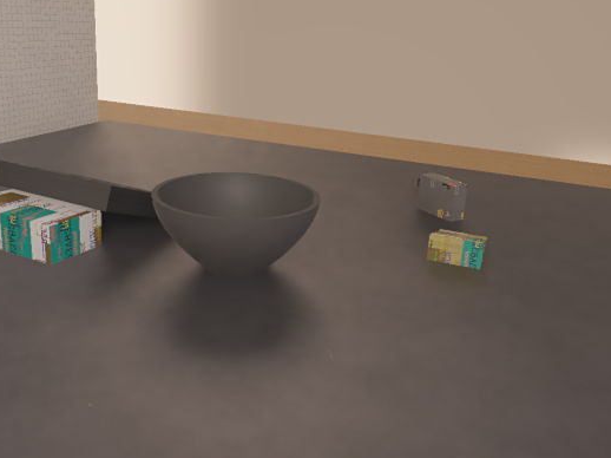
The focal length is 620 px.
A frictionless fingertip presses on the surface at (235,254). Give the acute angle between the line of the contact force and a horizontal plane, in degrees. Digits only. 35
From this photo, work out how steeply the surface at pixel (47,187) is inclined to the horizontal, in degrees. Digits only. 70
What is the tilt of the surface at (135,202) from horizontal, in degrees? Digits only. 90
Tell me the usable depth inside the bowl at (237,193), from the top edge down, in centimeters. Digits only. 5.8
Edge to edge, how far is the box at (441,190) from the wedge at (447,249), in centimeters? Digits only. 3.1
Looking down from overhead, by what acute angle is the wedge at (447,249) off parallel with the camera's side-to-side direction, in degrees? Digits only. 70
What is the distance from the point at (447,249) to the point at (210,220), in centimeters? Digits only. 23.3
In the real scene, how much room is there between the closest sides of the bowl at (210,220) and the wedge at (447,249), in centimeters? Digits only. 11.6
